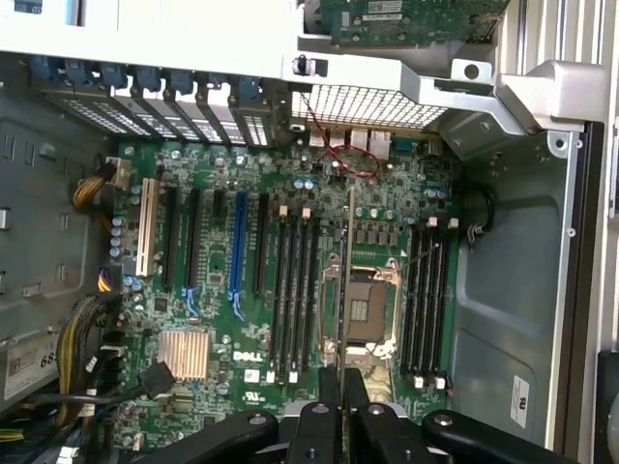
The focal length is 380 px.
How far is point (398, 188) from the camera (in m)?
0.36
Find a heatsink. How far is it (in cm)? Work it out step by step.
Location: (184, 350)
Edge pixels: (158, 355), (208, 357)
Apparent span = sqrt((208 - 158)^2 + (357 - 355)^2) = 50 px
Actual span: about 4.4 cm
Depth = focal length * actual span / apparent span = 380 * 4.4 / 50 = 33.4 cm
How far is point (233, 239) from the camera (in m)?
0.34
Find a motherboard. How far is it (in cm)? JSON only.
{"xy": [242, 246], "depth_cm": 34.5}
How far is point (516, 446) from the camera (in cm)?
8.4
